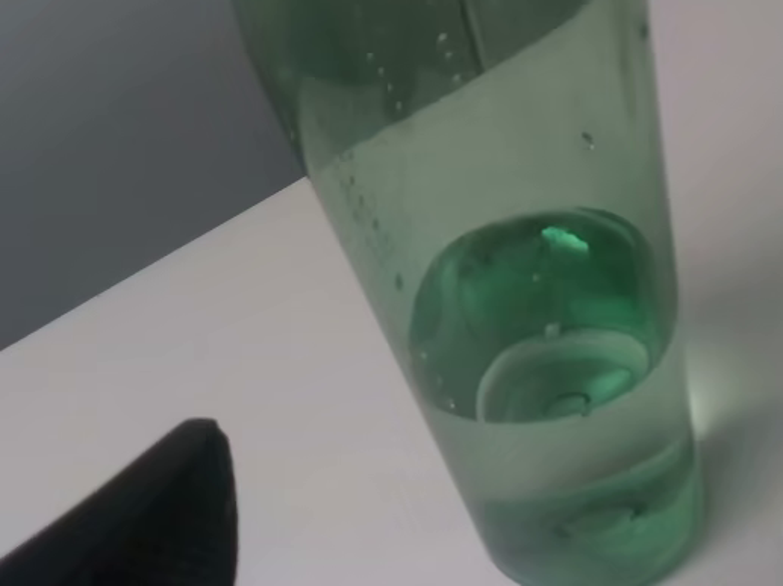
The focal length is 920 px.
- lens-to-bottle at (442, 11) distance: 12.4 centimetres
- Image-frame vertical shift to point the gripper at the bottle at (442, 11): Up
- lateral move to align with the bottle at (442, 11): 1.0 centimetres left
